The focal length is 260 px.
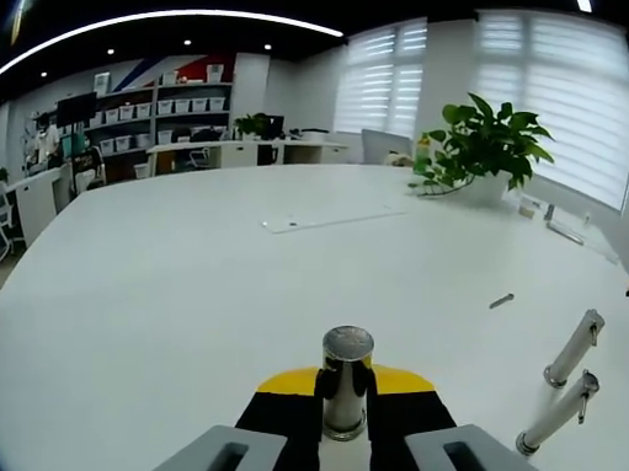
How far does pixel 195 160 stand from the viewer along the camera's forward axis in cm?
377.3

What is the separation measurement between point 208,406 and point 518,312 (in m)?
0.29

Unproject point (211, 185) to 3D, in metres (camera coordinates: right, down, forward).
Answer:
(-0.257, -0.127, 0.606)

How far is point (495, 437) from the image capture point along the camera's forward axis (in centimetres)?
9.0

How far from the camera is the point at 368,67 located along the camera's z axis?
318.6cm

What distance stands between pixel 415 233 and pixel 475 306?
0.635 feet

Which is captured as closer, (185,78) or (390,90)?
(390,90)

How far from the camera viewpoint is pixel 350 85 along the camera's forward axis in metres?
3.56

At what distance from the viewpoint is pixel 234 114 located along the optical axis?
451.1 cm

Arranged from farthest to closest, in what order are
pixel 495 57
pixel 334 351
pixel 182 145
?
pixel 182 145 → pixel 495 57 → pixel 334 351

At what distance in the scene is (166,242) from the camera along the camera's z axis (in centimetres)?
30.1

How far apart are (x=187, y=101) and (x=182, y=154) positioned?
1004 millimetres

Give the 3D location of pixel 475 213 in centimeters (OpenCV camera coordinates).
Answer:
(40.9, -6.4, 57.6)

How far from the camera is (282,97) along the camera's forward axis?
493.9cm

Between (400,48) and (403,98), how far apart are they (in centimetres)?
79.6

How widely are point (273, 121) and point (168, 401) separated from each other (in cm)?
370.4

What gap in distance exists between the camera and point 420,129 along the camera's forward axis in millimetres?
2634

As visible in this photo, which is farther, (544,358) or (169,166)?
(169,166)

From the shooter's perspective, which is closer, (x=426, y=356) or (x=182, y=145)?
(x=426, y=356)

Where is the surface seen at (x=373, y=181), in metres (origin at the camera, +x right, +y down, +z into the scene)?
(0.182, -0.171, 0.793)

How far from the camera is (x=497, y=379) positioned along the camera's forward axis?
0.13 metres

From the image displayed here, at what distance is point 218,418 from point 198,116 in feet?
16.78

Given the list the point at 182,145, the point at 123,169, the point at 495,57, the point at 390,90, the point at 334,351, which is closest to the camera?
the point at 334,351
